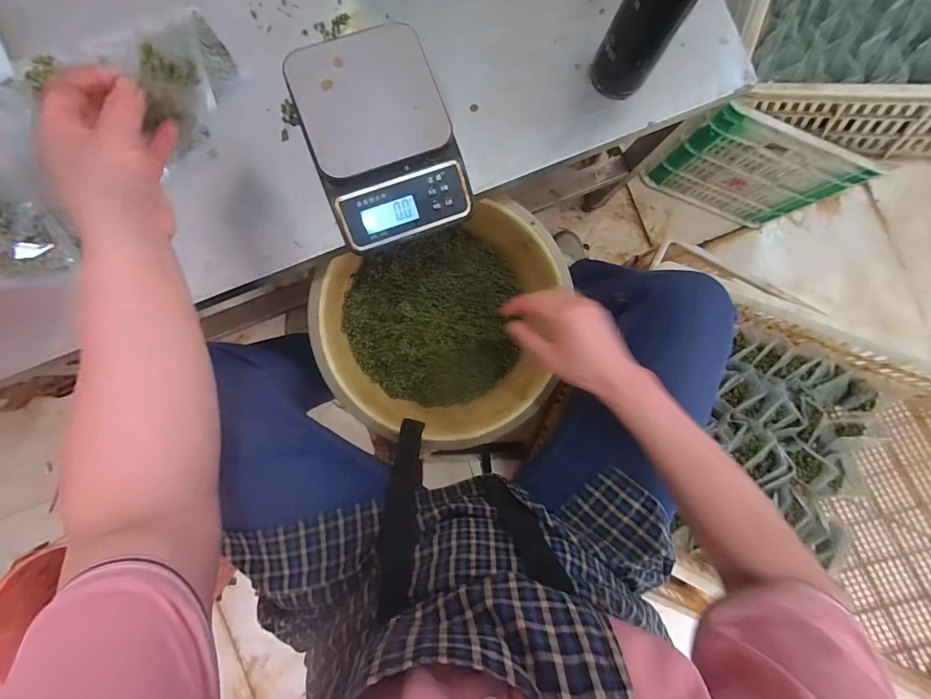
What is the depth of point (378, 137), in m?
0.406
